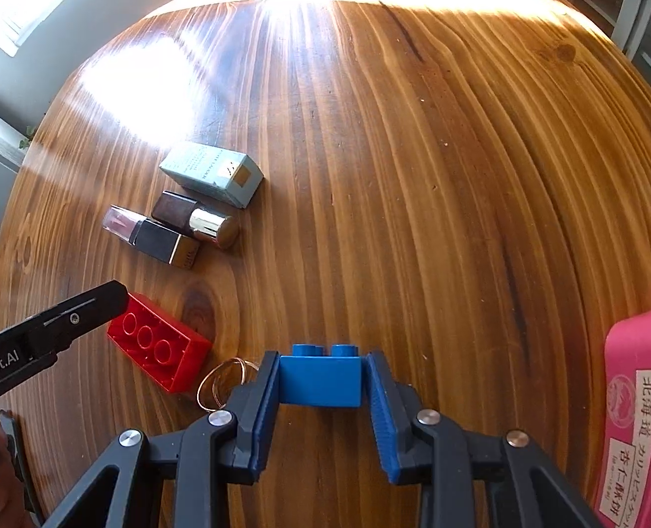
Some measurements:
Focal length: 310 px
The distance between the lens and the spot at 339,189 is 16 centimetres.
In this photo, of the spot at 204,44 and the spot at 255,220, the more distant one is the spot at 204,44.
As for the spot at 303,489 and the spot at 98,374, the farther away is the spot at 98,374.
